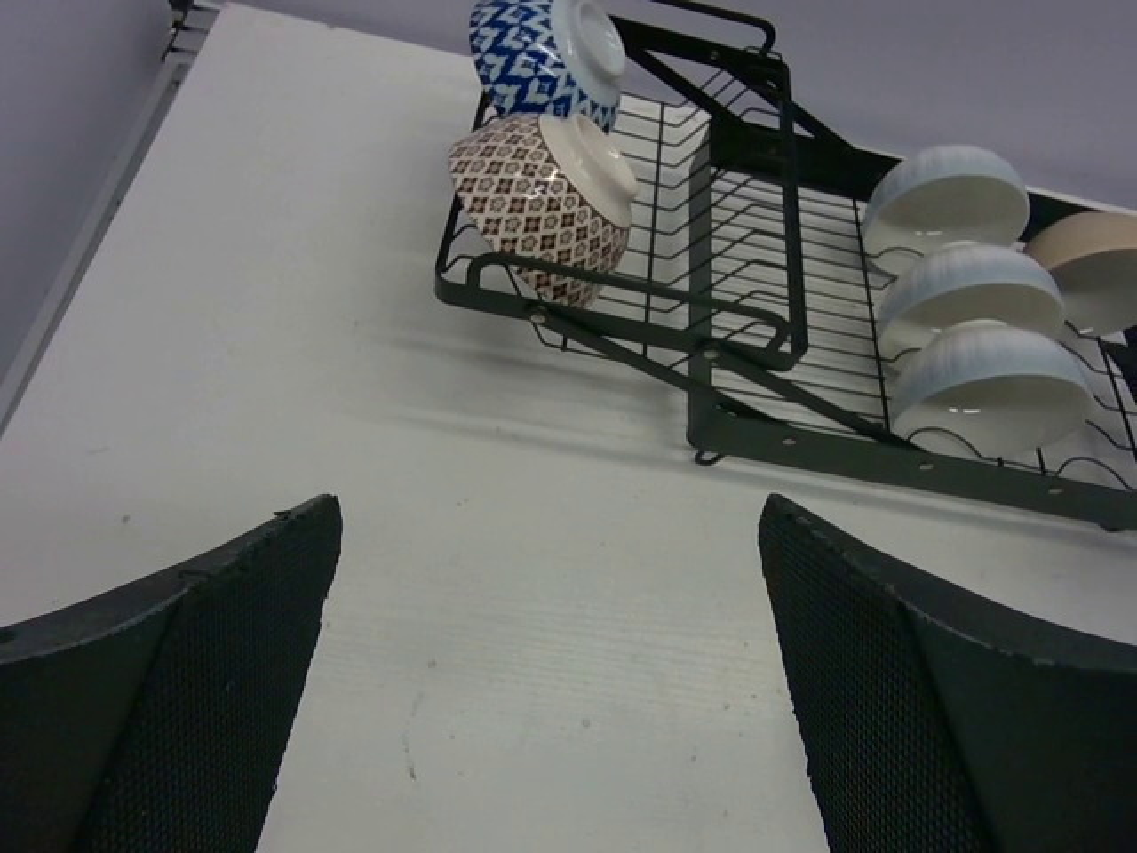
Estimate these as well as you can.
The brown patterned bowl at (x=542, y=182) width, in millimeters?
96 millimeters

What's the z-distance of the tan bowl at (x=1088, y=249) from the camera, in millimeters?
507 millimeters

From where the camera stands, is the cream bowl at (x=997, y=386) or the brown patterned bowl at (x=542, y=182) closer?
the brown patterned bowl

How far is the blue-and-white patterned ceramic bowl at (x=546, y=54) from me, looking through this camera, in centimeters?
40.1 centimeters

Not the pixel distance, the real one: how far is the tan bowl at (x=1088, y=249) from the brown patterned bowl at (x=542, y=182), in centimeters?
42.7 centimeters

